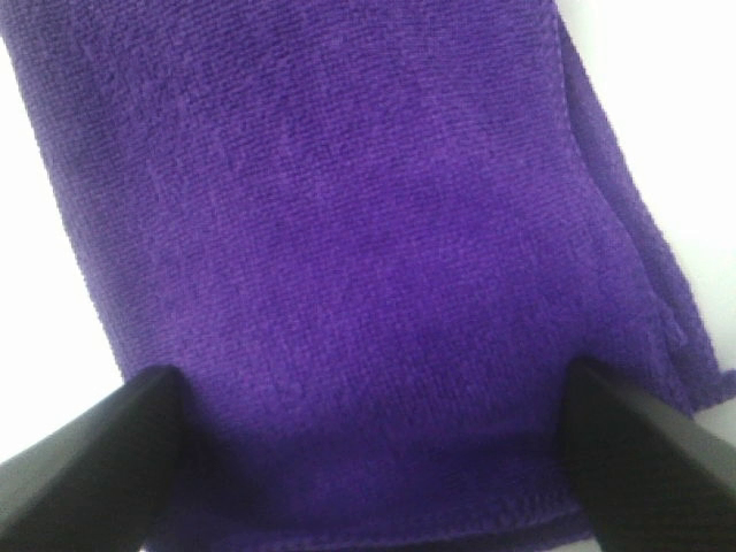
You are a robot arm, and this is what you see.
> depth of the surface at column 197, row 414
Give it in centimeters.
Around 11.2 cm.
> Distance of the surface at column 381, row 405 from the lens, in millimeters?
Somewhere near 107 mm.
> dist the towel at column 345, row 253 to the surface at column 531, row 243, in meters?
About 0.035 m apart.
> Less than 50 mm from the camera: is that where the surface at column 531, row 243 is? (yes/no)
no
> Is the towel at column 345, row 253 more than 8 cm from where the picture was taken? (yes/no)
yes
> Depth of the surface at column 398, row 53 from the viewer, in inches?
Looks like 4.2 in.
